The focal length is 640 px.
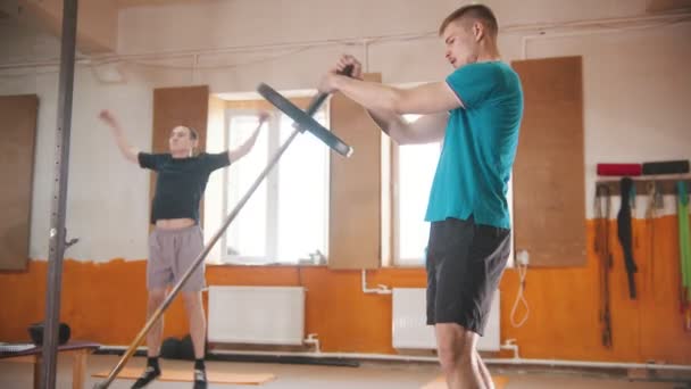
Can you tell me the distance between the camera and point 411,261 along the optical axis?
5.18m

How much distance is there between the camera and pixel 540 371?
180 inches

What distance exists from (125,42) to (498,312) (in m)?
3.91

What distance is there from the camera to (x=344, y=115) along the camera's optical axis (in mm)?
5055

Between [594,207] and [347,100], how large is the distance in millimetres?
2013

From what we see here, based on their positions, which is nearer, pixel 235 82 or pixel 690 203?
pixel 690 203

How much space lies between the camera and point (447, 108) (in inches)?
70.2

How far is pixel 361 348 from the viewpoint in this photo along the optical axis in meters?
4.89

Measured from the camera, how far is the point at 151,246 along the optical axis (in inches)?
150

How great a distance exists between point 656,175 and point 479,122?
128 inches

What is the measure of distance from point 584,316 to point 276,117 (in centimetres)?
294

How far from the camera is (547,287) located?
4.60m

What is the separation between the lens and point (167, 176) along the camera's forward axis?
3.85m

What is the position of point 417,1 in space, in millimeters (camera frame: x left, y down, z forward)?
(-569, -1518, 5055)

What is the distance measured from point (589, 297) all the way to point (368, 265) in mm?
1593

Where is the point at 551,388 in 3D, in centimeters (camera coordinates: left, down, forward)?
(-130, 122, 404)

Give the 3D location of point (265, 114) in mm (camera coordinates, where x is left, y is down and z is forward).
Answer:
(481, -481, 3852)

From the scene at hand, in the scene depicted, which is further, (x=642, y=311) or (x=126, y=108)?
(x=126, y=108)

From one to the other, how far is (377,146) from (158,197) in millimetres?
1818

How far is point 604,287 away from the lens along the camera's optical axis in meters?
4.50
